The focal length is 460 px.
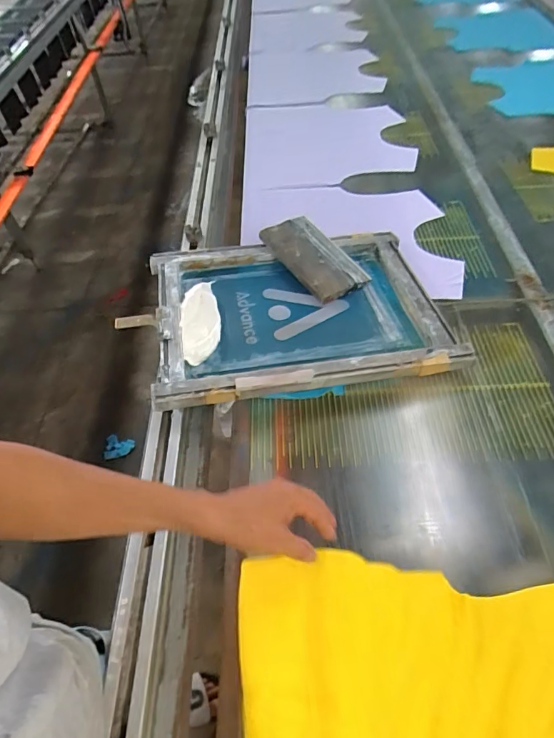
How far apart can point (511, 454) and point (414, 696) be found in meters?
0.372

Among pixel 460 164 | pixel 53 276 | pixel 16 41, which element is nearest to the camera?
pixel 460 164

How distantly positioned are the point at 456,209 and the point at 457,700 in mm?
935

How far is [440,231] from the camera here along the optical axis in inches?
39.43

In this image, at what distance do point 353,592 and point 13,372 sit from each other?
1.739 m

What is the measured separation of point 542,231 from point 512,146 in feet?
1.272

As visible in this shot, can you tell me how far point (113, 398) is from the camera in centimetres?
177.5

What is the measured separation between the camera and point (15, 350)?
1.837 m

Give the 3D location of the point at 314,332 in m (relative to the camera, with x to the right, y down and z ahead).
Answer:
(0.067, -0.064, 0.822)

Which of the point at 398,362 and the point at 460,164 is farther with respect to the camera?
the point at 460,164

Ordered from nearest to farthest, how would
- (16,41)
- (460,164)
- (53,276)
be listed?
1. (460,164)
2. (16,41)
3. (53,276)

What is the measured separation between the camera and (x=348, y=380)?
28.70 inches

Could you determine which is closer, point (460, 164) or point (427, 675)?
point (427, 675)

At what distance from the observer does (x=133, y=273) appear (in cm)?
201.1

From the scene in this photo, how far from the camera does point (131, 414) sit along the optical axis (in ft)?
5.774

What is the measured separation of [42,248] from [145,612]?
6.397 feet

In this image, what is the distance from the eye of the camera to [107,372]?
1.779m

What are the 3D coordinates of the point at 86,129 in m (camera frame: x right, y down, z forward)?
(-1.032, -1.294, 2.496)

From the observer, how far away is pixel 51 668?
1.200 feet

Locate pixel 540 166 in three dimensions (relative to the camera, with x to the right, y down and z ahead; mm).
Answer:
(641, -491, 1122)

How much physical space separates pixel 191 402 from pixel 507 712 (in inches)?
20.77

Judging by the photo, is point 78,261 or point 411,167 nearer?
point 411,167

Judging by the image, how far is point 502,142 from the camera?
4.080ft
